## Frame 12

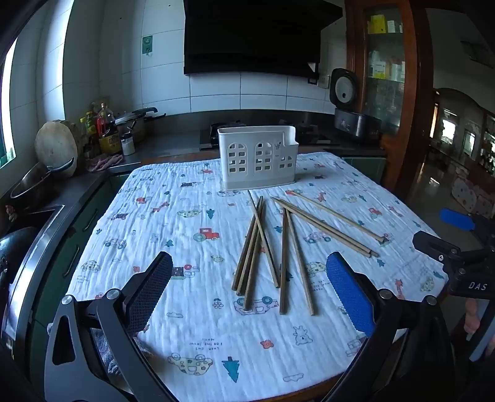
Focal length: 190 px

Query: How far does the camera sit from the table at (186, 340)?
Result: about 169 mm
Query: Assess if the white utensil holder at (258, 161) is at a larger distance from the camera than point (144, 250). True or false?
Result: true
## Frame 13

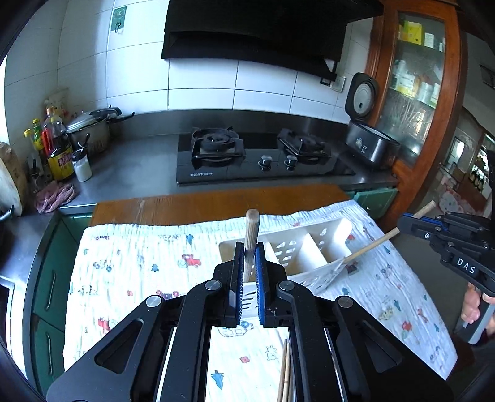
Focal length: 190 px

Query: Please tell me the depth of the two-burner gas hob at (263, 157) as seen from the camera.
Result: about 680 mm
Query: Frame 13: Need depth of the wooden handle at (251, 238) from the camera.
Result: about 109 mm
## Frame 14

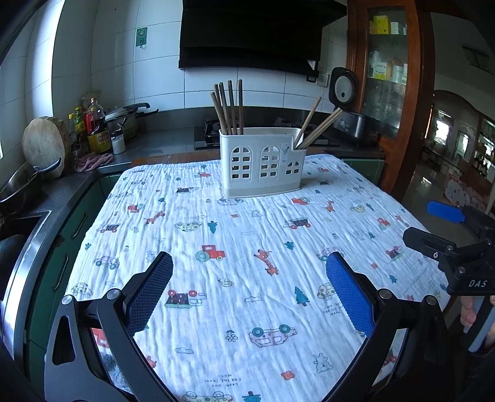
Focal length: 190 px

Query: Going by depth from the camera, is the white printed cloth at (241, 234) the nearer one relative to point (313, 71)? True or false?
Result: true
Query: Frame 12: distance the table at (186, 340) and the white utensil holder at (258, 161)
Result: about 386 mm
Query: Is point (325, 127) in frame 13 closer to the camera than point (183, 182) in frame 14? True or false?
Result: false
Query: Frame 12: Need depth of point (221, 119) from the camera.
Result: about 1164 mm
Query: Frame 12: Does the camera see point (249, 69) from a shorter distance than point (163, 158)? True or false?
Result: false
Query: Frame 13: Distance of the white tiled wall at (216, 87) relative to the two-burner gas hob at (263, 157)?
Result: about 465 mm
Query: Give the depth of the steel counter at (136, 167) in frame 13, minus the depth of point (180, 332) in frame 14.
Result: 413 mm
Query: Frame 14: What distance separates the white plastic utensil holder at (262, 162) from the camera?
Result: about 394 mm
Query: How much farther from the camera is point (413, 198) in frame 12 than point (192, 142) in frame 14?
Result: 261 mm
